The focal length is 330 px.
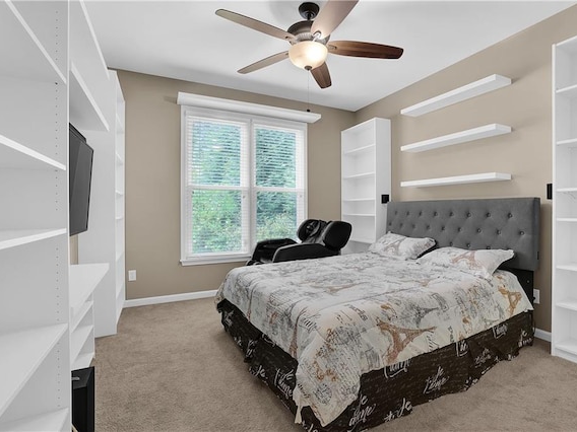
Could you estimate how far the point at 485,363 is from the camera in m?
2.19

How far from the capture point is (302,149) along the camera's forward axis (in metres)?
4.80

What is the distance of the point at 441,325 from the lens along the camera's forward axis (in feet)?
6.36

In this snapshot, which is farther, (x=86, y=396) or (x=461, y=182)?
(x=461, y=182)

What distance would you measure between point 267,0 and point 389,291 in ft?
7.35

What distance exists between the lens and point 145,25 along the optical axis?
2.86 metres

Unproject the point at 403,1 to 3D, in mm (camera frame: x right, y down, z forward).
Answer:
(862, -1606, 2464)

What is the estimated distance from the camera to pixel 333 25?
7.09ft

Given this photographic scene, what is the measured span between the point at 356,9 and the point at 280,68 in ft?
4.20

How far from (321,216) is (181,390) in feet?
10.9

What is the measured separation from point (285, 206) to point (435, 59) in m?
2.53

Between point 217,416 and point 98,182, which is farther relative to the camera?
point 98,182

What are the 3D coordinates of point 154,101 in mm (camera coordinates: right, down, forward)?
(-1561, -1340, 3954)

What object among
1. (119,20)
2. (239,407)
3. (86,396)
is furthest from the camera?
(119,20)

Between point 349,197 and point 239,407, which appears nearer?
point 239,407

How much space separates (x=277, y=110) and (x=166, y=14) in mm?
1827

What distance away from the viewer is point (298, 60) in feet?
7.84

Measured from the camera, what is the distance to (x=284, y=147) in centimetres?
470

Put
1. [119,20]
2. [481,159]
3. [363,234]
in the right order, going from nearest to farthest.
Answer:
[119,20] < [481,159] < [363,234]

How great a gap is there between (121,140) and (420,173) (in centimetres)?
345

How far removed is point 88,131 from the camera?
291 cm

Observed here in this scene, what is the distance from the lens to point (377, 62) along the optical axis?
3.49 meters

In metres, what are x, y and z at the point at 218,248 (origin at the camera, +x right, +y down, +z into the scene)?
(-0.89, 0.42, 4.32)
